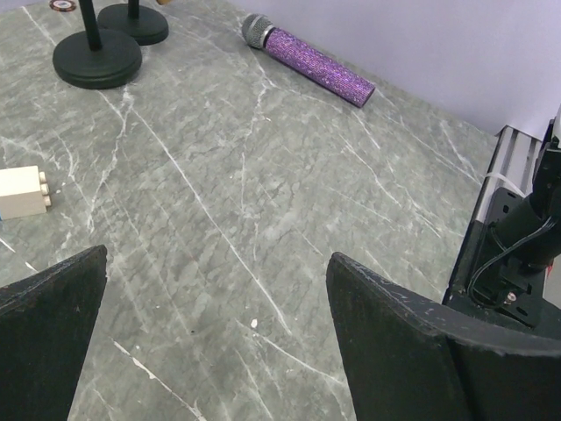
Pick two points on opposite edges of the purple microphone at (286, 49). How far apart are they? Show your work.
Actual size ≈ 23.6 cm
Opposite edges: (243, 22), (366, 99)
Size in the image = √((366 - 243)² + (99 - 22)²) = 145 px
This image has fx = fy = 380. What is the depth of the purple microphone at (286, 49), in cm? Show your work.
Depth = focal length × actual size / size in the image = 380 × 23.6 / 145 = 61.8 cm
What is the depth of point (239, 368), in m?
0.294
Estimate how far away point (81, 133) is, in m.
0.429
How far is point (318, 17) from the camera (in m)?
0.684
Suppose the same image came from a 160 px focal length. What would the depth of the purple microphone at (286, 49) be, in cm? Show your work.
Depth = focal length × actual size / size in the image = 160 × 23.6 / 145 = 26.0 cm
